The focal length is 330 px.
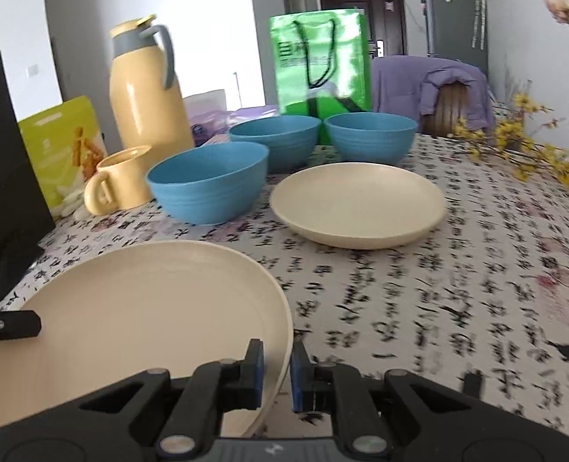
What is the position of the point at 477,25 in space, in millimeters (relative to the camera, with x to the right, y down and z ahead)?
(1716, -1918, 2124)

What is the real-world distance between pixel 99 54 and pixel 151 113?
364.5 centimetres

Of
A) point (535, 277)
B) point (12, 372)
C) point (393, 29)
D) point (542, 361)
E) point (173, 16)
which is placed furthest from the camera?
point (393, 29)

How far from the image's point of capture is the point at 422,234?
11.41 inches

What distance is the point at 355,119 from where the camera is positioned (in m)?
0.55

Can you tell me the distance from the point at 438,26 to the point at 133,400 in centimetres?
332.2

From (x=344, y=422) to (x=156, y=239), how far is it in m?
0.36

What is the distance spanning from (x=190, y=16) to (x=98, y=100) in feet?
5.43

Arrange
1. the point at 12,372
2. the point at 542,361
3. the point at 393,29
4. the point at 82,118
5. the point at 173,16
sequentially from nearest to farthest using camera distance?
1. the point at 12,372
2. the point at 542,361
3. the point at 82,118
4. the point at 173,16
5. the point at 393,29

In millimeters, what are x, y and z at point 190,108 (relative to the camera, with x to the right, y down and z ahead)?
(-215, -290, 704)

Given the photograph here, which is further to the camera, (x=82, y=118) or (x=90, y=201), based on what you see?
(x=82, y=118)

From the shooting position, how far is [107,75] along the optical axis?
10.213 ft

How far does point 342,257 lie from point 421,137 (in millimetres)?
490

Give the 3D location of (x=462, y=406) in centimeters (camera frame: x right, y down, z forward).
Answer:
(4.4, 4.1, 6.2)

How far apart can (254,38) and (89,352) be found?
2935 millimetres

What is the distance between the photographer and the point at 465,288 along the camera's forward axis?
0.25 metres

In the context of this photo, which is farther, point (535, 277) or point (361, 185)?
point (361, 185)

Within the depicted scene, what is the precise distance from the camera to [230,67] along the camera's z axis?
2714 mm

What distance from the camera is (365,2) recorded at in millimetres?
3782

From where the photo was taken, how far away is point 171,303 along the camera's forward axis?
202 mm

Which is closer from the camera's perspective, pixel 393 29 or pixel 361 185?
pixel 361 185

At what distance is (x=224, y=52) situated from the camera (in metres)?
2.64

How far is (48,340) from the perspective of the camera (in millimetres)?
167
